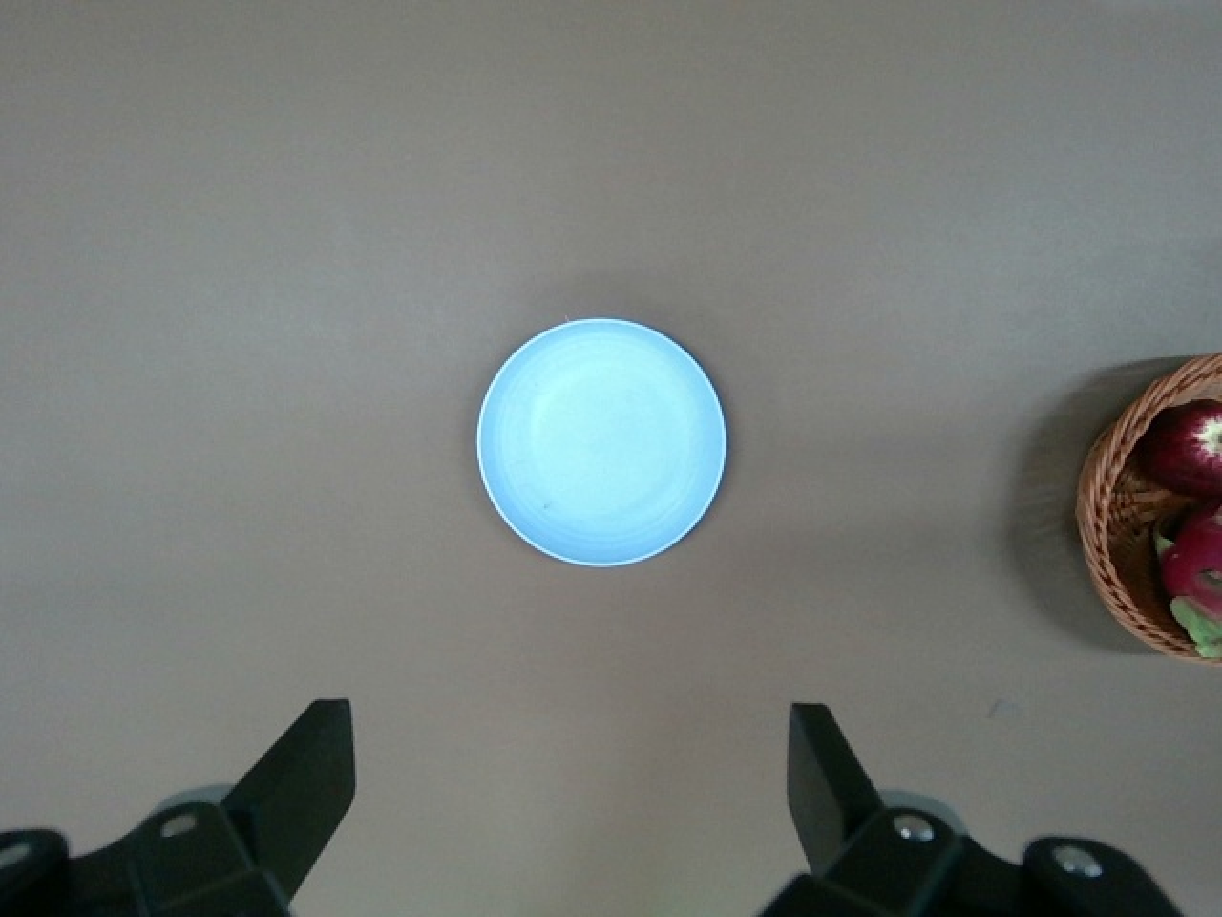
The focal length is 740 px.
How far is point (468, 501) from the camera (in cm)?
62.2
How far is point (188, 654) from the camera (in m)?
0.643
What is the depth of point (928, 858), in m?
0.098
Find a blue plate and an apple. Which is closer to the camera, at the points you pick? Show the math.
Blue plate: at (602, 444), depth ≈ 60.9 cm
Apple: at (1194, 449), depth ≈ 52.5 cm
Comparison: 52.5 < 60.9
Closer to the camera: apple
